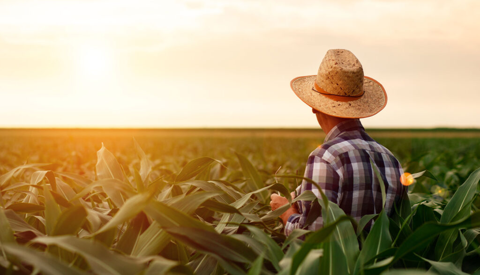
Give an estimate of the overall length of the hat brim.

Approx. 0.39 metres.

Would you mind estimating how wide the shirt sleeve seen at (326, 185) is?

Approx. 0.15 metres.

distance from camera to the farmer?

Approx. 2.01 metres.

Set the gripper width for the hat crown: how wide is it?

Approx. 0.19 metres.

What length does the straw hat have?

Approx. 0.40 metres.

